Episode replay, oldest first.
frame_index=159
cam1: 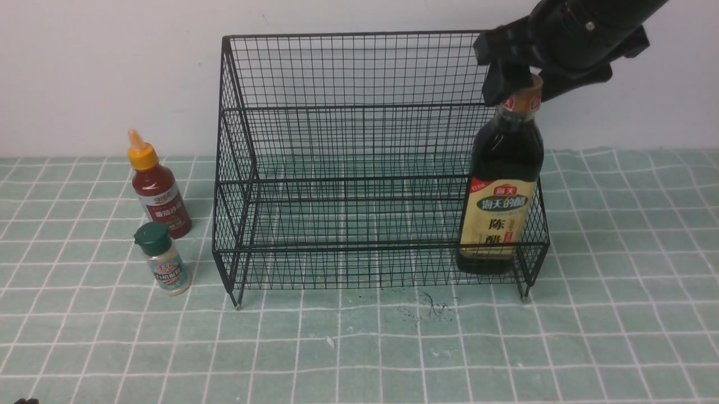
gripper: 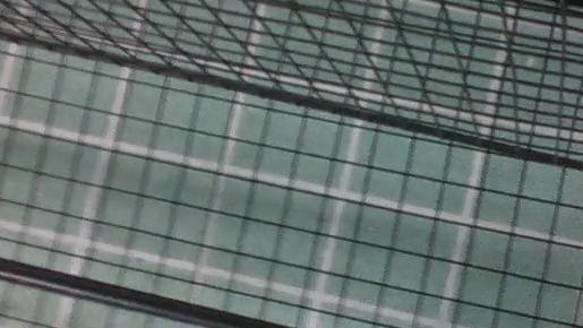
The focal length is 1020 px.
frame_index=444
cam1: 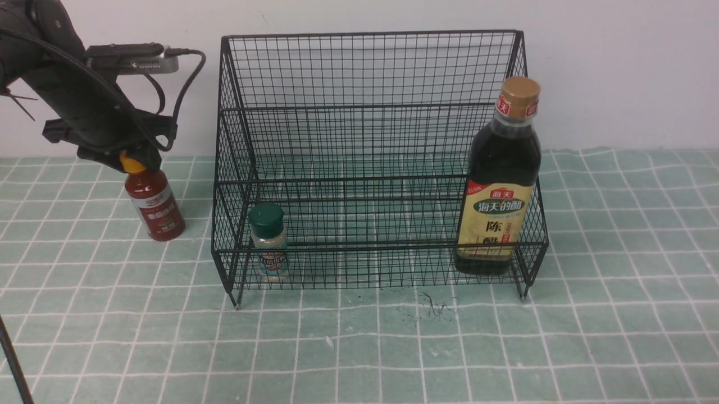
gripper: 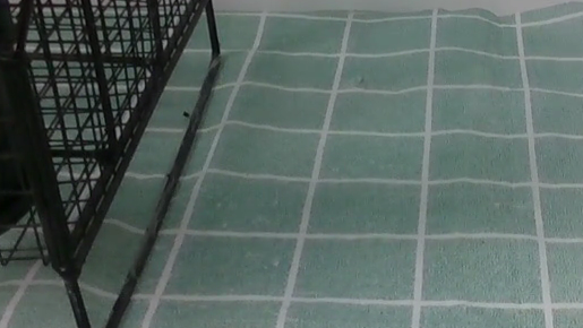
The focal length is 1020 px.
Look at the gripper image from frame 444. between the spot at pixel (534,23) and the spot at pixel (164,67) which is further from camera The spot at pixel (534,23)
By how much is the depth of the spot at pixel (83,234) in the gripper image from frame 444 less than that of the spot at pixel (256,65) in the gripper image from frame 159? 6.9cm
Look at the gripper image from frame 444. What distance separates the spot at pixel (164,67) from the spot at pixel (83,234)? 12.1cm
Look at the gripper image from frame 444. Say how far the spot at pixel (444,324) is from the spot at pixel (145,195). 15.3cm
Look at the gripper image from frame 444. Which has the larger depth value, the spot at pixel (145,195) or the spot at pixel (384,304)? The spot at pixel (145,195)
